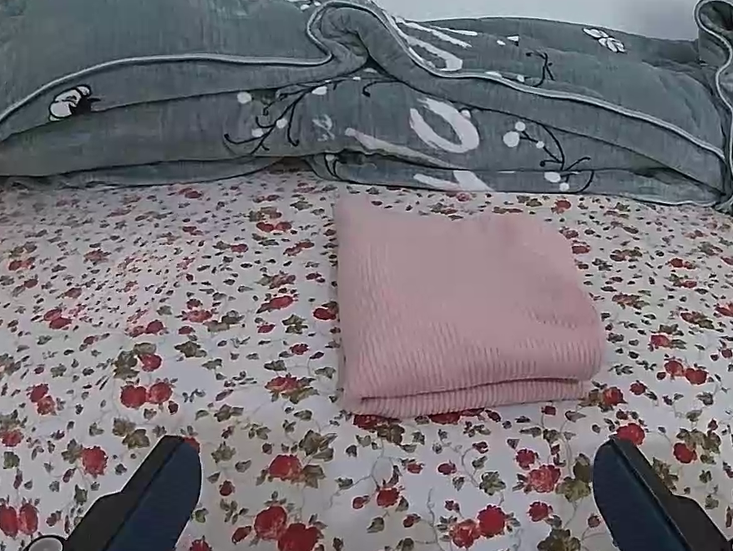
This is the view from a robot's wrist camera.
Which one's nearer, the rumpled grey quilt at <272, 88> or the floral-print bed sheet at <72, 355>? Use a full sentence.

Comparing the rumpled grey quilt at <272, 88> and the floral-print bed sheet at <72, 355>, the smaller distance from the camera belongs to the floral-print bed sheet.

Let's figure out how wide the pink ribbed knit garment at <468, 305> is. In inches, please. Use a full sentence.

The physical width of the pink ribbed knit garment at <468, 305> comes out to 7.5 inches.

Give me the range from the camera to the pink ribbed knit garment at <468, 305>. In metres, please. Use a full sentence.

The depth of the pink ribbed knit garment at <468, 305> is 0.364 metres.

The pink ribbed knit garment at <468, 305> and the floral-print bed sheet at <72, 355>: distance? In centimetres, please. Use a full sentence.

The real-world distance between the pink ribbed knit garment at <468, 305> and the floral-print bed sheet at <72, 355> is approximately 32.7 centimetres.

